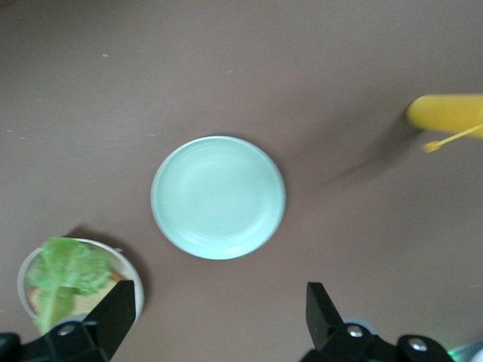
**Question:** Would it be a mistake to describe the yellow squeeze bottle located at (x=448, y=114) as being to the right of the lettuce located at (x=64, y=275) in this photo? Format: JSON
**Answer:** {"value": "no"}

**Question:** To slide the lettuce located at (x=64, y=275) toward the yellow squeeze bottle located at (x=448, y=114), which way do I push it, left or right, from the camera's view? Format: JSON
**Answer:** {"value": "right"}

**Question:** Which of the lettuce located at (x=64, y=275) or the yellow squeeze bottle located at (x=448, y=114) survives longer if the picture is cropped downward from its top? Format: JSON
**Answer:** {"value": "the lettuce"}

